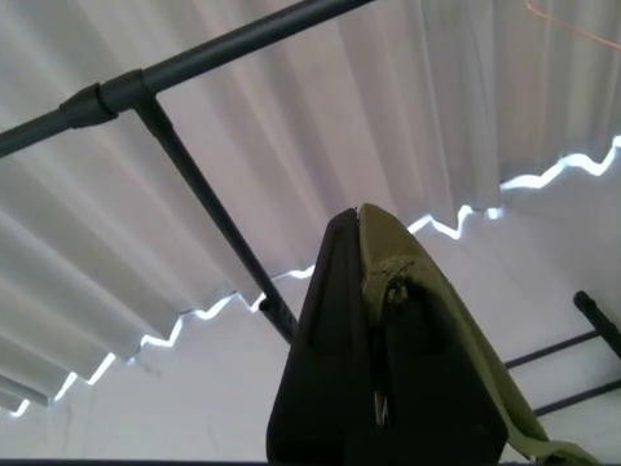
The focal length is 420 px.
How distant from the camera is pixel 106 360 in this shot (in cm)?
170.2

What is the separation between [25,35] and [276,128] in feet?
2.032

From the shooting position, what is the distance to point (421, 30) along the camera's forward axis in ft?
3.583

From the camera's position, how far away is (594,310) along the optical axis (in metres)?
1.175

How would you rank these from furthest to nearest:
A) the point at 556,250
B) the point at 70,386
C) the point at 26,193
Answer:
the point at 70,386 > the point at 556,250 > the point at 26,193

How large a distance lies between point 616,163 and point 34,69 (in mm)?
1873

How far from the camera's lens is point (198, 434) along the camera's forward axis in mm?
1387

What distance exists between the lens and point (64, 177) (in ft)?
3.930

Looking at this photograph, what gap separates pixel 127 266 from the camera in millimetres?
1497

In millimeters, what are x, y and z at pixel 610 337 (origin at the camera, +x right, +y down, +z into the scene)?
(828, 288, 1116)

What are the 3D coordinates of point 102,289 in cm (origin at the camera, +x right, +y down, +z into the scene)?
(-71.9, 19.7, 147.2)

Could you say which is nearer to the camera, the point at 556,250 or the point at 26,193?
the point at 26,193

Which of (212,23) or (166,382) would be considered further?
(166,382)

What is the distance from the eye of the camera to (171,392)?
152.6cm

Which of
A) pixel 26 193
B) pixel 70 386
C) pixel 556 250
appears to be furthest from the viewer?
pixel 70 386

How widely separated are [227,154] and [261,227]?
32.7cm

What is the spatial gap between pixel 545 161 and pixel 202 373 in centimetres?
150.2

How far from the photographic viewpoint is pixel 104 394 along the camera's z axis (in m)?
1.616

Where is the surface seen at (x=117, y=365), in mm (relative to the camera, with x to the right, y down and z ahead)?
(-771, 532, 1689)

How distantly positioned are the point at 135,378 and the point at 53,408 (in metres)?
0.360

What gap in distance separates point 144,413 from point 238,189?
2.881 ft

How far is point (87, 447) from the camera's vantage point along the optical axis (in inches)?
58.81
